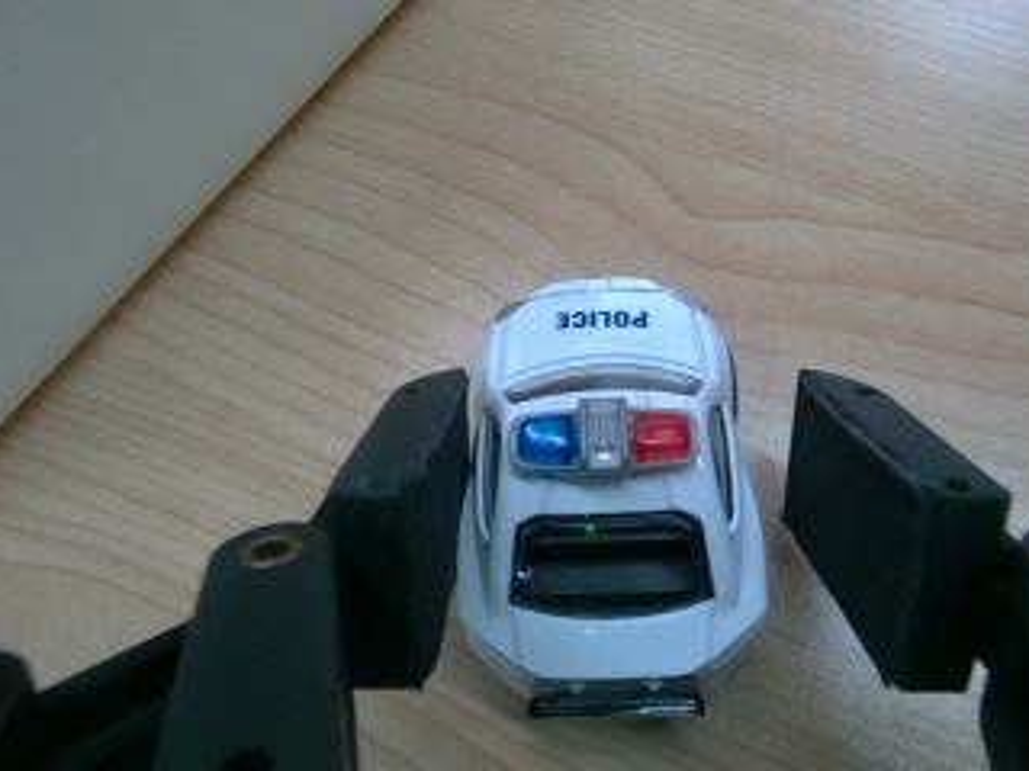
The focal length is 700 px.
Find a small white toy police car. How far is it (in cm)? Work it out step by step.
Position in the image: (612, 554)
Edge pixels: (612, 281), (612, 714)
Size in pixels = 714 - 281 = 433 px
Actual size: about 5.5 cm
Distance = focal length * actual size / size in pixels = 700 * 5.5 / 433 = 8.9 cm
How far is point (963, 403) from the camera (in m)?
0.119
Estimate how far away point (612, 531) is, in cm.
8.3
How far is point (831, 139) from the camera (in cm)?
14.4
